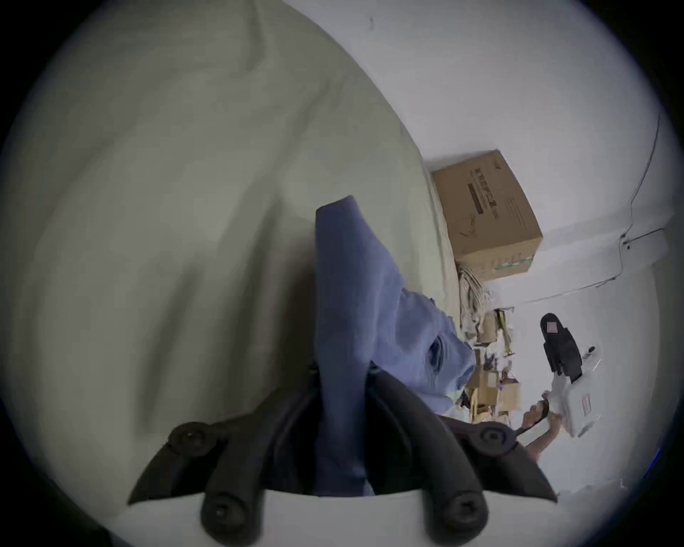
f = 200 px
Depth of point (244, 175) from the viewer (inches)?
4.3
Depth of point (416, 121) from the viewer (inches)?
31.0
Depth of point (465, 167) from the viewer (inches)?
38.1
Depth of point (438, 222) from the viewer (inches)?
27.0
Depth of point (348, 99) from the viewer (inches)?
11.3
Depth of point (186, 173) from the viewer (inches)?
3.2
